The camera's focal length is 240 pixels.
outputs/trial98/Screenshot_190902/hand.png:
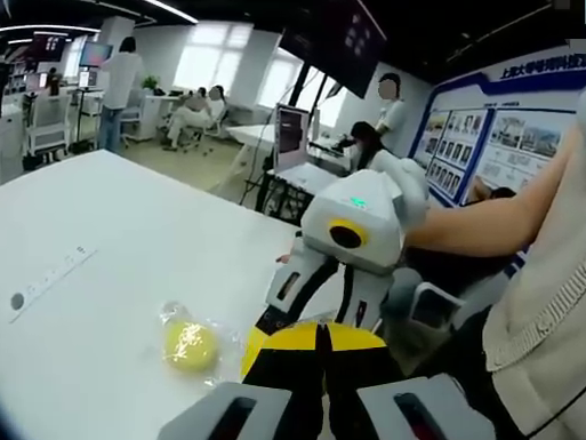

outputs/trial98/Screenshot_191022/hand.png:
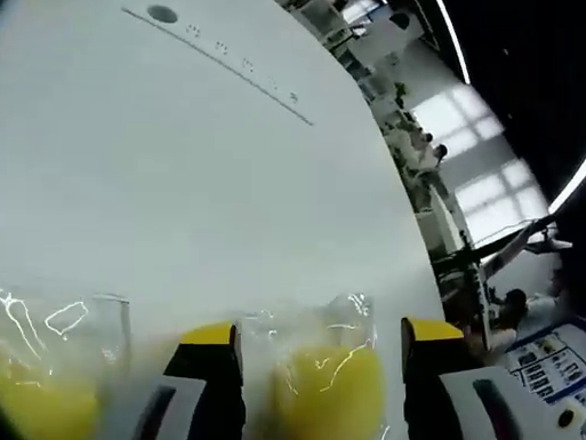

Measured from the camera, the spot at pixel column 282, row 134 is 253 millimeters away.
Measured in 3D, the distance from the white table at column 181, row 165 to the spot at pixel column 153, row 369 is 120 millimeters.
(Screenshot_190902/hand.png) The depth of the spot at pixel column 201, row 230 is 604 millimeters.
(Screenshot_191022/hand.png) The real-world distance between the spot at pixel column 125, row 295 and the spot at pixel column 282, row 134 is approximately 218 millimeters.
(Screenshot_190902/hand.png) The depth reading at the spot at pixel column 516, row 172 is 1200 millimeters.
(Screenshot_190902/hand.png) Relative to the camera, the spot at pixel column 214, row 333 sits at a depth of 358 millimeters.
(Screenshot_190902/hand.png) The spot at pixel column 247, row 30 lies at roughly 3807 millimeters from the camera.
